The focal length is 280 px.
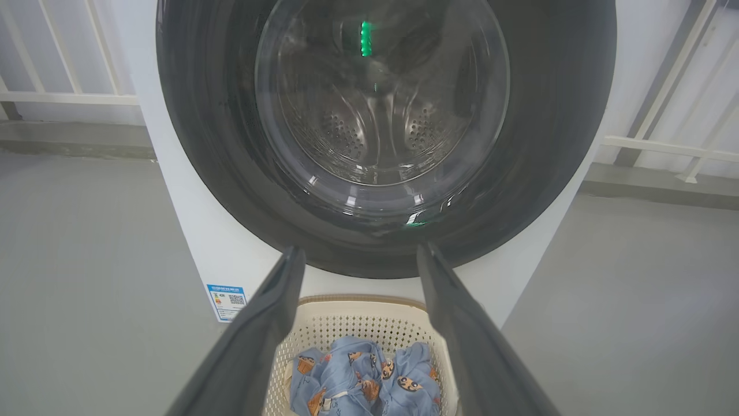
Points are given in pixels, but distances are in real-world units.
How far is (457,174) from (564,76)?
0.524ft

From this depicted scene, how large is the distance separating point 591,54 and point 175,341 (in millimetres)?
750

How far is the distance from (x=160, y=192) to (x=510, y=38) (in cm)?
107.9

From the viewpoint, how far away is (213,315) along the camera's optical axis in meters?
0.579

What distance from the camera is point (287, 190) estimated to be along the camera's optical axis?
1.240 ft

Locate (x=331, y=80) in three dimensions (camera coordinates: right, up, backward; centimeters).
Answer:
(-4.5, 14.9, -35.3)

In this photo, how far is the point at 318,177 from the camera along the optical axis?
0.409m

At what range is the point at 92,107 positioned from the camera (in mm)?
1063

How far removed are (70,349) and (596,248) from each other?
1.296m

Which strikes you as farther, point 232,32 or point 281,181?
point 281,181

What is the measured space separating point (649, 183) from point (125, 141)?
2079mm

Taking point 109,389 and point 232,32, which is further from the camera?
point 109,389

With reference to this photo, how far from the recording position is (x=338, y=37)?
1.048ft

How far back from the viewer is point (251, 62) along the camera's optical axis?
1.007ft

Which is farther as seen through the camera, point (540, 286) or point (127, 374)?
point (540, 286)

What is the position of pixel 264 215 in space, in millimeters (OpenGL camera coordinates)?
(-138, -20, -380)

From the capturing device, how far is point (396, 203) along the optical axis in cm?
41.9

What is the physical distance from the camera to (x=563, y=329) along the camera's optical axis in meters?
0.605

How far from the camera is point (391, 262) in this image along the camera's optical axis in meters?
0.412

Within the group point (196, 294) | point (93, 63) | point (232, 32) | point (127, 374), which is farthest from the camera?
point (93, 63)

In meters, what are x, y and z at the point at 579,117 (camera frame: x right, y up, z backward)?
(0.219, 0.086, -0.289)

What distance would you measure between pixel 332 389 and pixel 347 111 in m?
0.395

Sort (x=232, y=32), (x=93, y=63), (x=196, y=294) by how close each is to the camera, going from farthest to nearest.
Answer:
(x=93, y=63) > (x=196, y=294) > (x=232, y=32)
